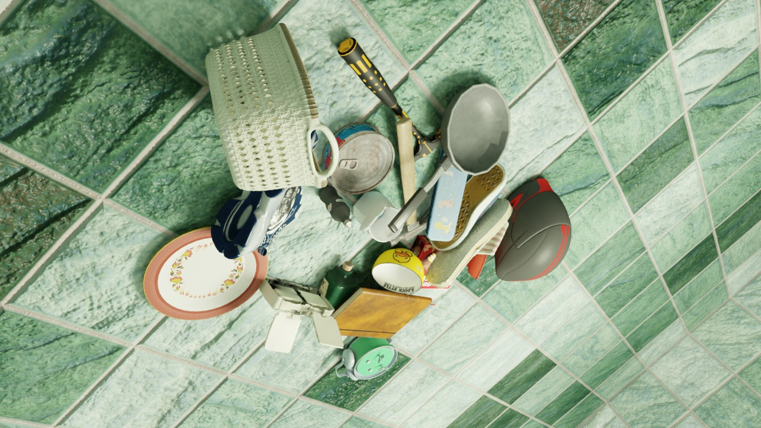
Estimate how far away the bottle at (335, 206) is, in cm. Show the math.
Opposite edges: (324, 187), (350, 227)
Physical size across the line of sight ≈ 8.8 cm
Size in pixels = √((350 − 324)² + (227 − 187)²) = 48 px
Focal length ≈ 550 px
Distance from the camera = focal length × physical size / size in pixels = 550 × 8.8 / 48 = 100.8 cm
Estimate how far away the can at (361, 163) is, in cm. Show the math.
Opposite edges: (380, 132), (331, 183)
Physical size across the line of sight ≈ 13.2 cm
Size in pixels = √((380 − 331)² + (183 − 132)²) = 71 px
Distance from the camera = focal length × physical size / size in pixels = 550 × 13.2 / 71 = 102.3 cm
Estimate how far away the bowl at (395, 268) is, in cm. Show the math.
Opposite edges: (371, 271), (424, 271)
Physical size across the line of sight ≈ 11.9 cm
Size in pixels = 424 − 371 = 53 px
Distance from the camera = focal length × physical size / size in pixels = 550 × 11.9 / 53 = 123.5 cm
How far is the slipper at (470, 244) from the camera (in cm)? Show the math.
Opposite edges: (507, 200), (430, 283)
Physical size across the line of sight ≈ 25.7 cm
Size in pixels = √((507 − 430)² + (283 − 200)²) = 113 px
Distance from the camera = focal length × physical size / size in pixels = 550 × 25.7 / 113 = 125.1 cm
